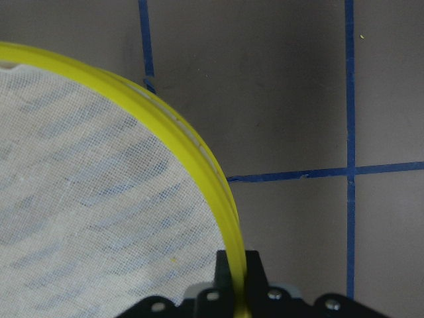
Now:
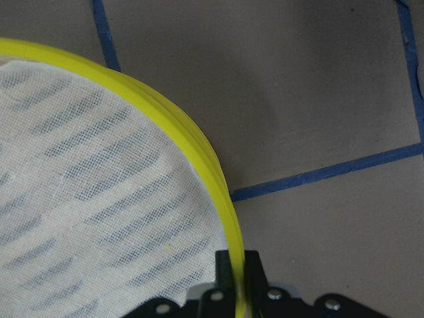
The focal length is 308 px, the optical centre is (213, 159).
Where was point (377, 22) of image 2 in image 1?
hidden
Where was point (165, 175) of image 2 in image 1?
moved
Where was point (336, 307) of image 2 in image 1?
on the gripper
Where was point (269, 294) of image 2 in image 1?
on the gripper
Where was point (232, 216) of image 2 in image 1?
moved
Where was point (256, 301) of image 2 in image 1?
on the gripper
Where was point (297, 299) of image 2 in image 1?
on the gripper
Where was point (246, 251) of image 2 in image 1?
on the gripper
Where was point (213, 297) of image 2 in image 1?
on the gripper
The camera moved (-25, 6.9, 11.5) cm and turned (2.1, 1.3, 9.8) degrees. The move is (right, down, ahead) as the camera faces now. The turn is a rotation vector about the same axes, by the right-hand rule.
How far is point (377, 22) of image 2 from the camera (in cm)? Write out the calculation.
Same point in image 1: hidden, so can't triangulate
Depth by eye ≈ 25.1 cm
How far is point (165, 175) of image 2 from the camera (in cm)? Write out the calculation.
Same point in image 1: it moved, so can't triangulate
Depth by eye ≈ 15.8 cm
